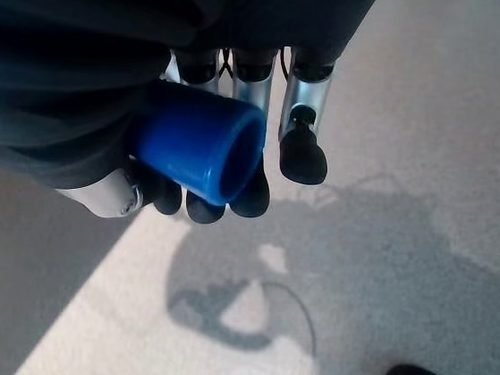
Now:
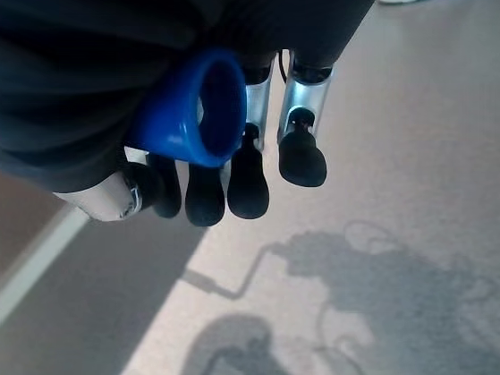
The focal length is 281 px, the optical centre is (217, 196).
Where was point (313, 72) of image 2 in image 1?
on the gripper
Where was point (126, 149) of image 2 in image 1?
on the gripper
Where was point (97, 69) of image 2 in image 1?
on the gripper
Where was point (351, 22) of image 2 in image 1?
on the gripper
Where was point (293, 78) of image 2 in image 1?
on the gripper
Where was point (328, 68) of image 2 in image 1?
on the gripper
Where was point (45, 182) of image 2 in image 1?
on the gripper
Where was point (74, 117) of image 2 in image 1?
on the gripper
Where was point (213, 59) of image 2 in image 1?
on the gripper
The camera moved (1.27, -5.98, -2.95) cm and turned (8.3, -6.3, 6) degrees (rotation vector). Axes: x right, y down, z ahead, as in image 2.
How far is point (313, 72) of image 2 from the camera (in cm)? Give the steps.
Match in image 1: it moves with the camera, so can't triangulate
Depth: about 11.2 cm
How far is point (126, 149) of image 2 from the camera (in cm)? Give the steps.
Match in image 1: it moves with the camera, so can't triangulate
Depth: about 9.8 cm
